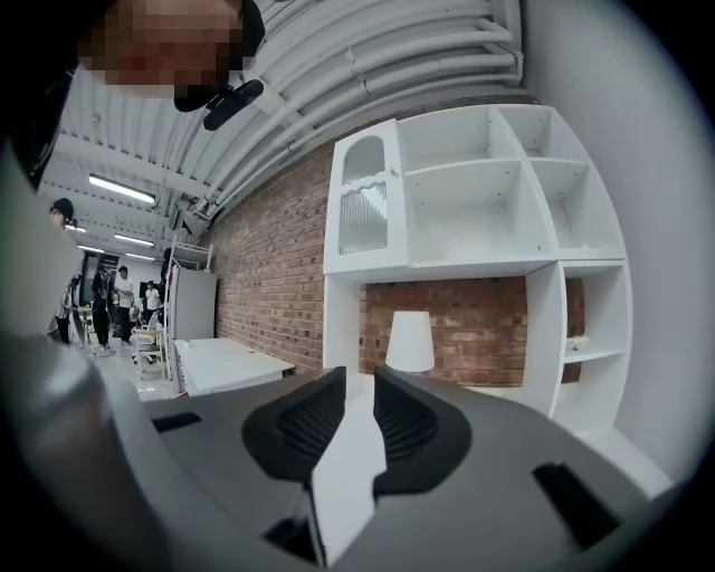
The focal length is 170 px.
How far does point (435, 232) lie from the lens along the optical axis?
0.671 meters

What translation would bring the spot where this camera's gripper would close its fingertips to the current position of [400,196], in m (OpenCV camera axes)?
(0.132, -0.328, 0.376)

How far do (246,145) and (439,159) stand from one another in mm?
1638

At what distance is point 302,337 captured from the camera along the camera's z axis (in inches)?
41.39

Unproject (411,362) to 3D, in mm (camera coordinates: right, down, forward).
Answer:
(150, 226, 455)

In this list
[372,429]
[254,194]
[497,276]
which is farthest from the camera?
[254,194]

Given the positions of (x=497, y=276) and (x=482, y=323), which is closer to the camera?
(x=497, y=276)

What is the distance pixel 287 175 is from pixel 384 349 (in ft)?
5.726

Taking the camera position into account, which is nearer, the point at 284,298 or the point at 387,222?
the point at 387,222

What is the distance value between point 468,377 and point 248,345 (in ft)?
5.631

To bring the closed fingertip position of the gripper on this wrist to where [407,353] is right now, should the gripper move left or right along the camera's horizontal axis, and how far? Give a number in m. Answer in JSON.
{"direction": "right", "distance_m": 0.146}

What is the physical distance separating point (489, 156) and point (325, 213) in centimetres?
99.6

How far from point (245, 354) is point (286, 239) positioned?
99.1 centimetres

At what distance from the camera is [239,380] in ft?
2.389

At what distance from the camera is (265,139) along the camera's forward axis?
1.327m

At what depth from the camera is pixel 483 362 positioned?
571mm

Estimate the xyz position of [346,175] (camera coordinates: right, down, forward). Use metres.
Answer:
(-0.052, -0.436, 0.609)

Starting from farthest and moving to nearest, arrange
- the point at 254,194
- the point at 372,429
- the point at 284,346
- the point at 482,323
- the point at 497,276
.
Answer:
the point at 254,194 → the point at 284,346 → the point at 482,323 → the point at 497,276 → the point at 372,429

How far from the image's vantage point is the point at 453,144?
60.5 cm

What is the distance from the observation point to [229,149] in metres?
1.432

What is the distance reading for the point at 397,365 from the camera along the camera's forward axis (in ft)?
1.541

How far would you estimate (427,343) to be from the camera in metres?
0.476

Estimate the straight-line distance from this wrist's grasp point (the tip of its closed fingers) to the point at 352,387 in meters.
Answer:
0.727

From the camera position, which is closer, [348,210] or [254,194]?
[348,210]

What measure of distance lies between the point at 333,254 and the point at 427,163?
2.201ft

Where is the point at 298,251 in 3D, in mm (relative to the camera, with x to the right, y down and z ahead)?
(-438, -235, 1163)

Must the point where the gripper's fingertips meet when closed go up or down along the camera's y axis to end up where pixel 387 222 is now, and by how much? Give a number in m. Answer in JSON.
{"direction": "up", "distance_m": 0.243}
